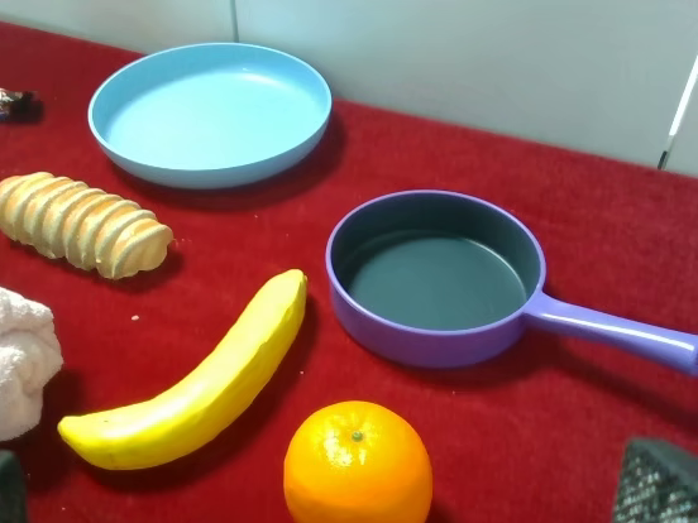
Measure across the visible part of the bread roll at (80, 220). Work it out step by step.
Physical size ≈ 5.6 cm
Endpoints: (67, 258), (91, 189)
Size in pixels = sqrt((91 - 67)^2 + (258 - 189)^2) = 73 px
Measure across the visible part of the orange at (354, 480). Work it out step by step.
Physical size ≈ 7.3 cm
Endpoints: (283, 480), (431, 480)
Size in pixels = 431 - 283 = 148 px
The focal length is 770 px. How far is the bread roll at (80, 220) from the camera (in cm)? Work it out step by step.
Depth = focal length * physical size / size in pixels = 770 * 5.6 / 73 = 59.1 cm
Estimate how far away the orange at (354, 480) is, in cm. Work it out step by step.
Depth = focal length * physical size / size in pixels = 770 * 7.3 / 148 = 38.0 cm
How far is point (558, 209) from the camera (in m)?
0.604
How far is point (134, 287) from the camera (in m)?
0.552
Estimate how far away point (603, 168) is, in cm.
63.9
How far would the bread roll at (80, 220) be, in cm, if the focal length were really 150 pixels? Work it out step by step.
Depth = focal length * physical size / size in pixels = 150 * 5.6 / 73 = 11.5 cm
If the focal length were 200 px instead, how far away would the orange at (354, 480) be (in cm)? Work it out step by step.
Depth = focal length * physical size / size in pixels = 200 * 7.3 / 148 = 9.9 cm
